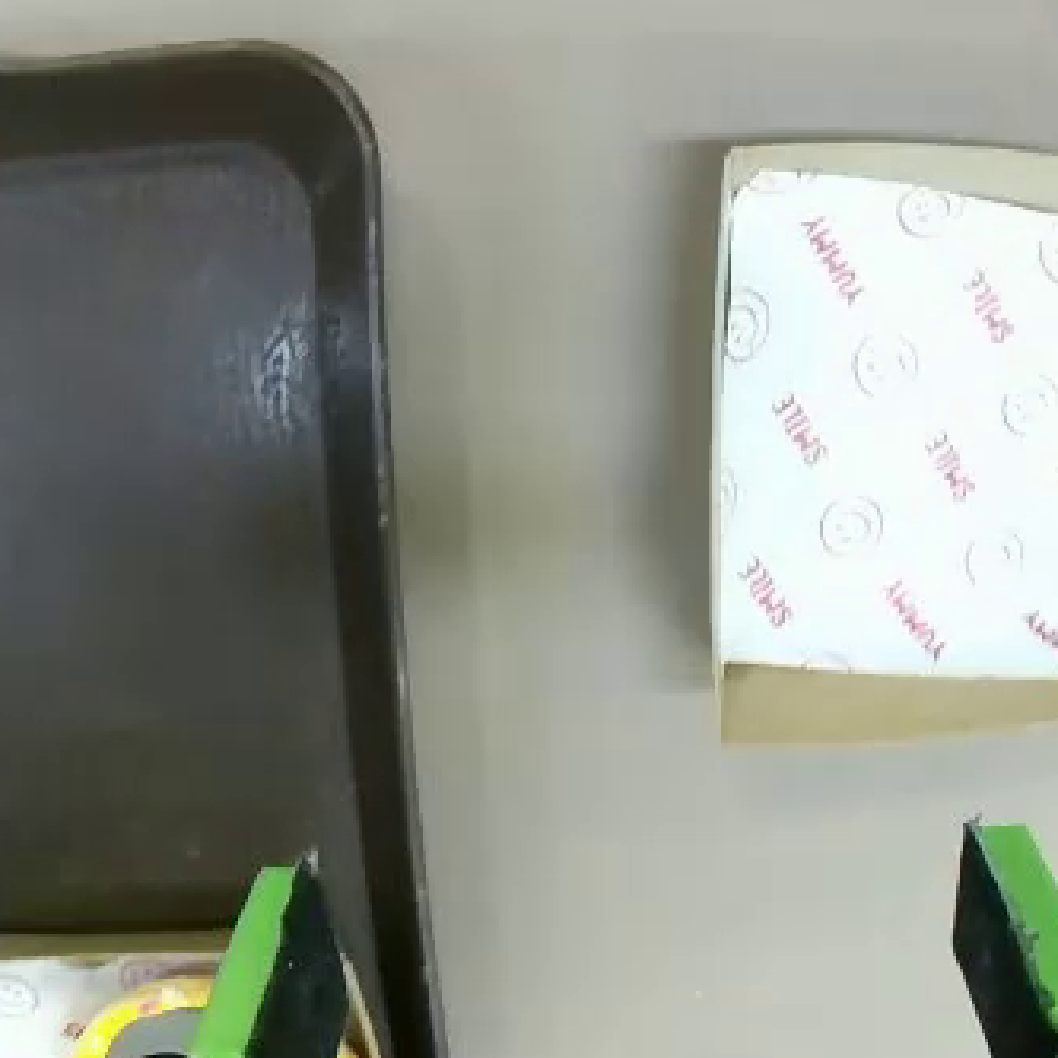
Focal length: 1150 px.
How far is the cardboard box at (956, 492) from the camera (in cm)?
30.7
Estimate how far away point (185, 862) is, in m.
0.288
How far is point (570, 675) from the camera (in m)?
0.299
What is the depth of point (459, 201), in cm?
26.7
